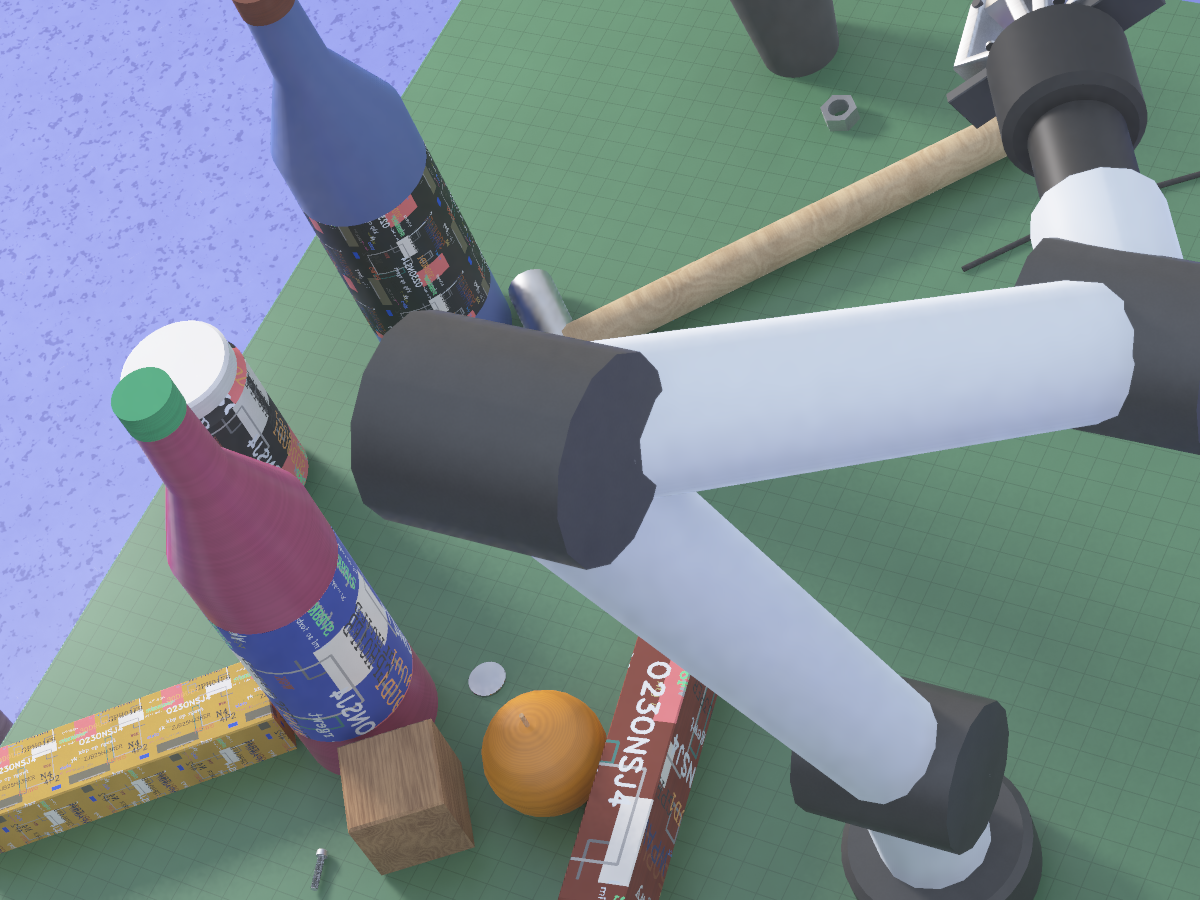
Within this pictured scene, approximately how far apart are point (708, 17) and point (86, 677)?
0.55 meters

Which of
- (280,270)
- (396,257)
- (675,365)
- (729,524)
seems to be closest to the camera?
(675,365)

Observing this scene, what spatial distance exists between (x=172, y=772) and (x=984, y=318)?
67.1cm

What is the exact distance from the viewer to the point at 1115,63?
1.15m

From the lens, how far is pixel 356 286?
5.194ft

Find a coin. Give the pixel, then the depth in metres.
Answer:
[487,679], 1.520 metres

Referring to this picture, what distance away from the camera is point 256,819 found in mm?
1515

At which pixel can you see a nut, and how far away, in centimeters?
[839,106], 167.5 centimeters

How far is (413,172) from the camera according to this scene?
5.011 ft

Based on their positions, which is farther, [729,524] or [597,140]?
[597,140]

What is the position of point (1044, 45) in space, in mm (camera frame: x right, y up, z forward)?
(179, 163, 1151)

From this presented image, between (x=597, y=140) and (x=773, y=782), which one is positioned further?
(x=597, y=140)

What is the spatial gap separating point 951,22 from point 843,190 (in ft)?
0.50

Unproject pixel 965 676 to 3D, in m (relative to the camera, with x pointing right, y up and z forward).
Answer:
(0.184, -0.114, 1.440)

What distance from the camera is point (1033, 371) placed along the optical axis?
3.310 feet

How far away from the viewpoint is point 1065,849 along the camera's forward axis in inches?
53.96

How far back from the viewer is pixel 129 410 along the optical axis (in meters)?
1.29

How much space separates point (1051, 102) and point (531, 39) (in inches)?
27.25

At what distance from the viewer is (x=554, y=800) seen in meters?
1.43
